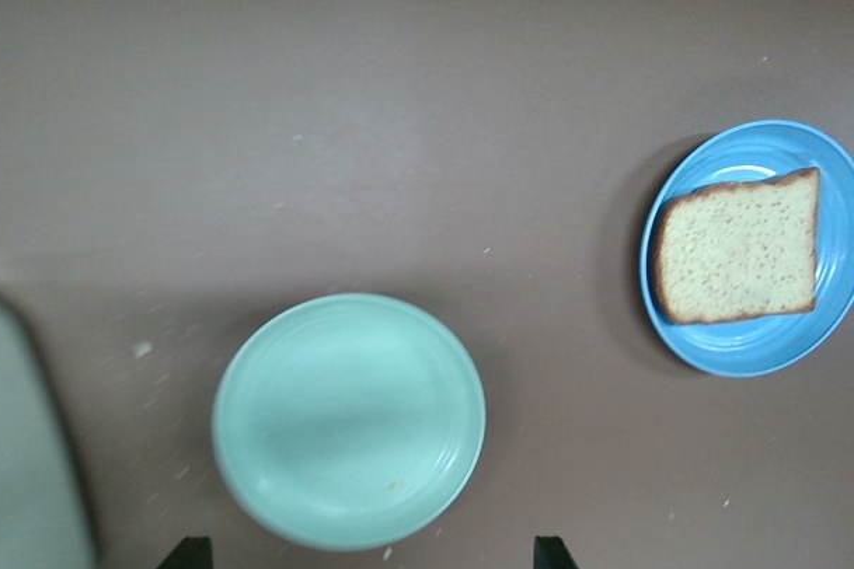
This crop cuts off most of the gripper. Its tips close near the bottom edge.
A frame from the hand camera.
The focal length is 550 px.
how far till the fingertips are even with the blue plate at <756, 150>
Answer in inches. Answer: Depth-wise, along the approach, the blue plate at <756, 150> lies in front of the fingers by 11.0 in.
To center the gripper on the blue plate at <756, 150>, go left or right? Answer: To center on the blue plate at <756, 150>, the arm must translate right.
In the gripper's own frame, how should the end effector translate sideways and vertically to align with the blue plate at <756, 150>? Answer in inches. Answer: To center the blue plate at <756, 150> on the tool axis, the gripper moves 11.2 in right and 7.5 in up.
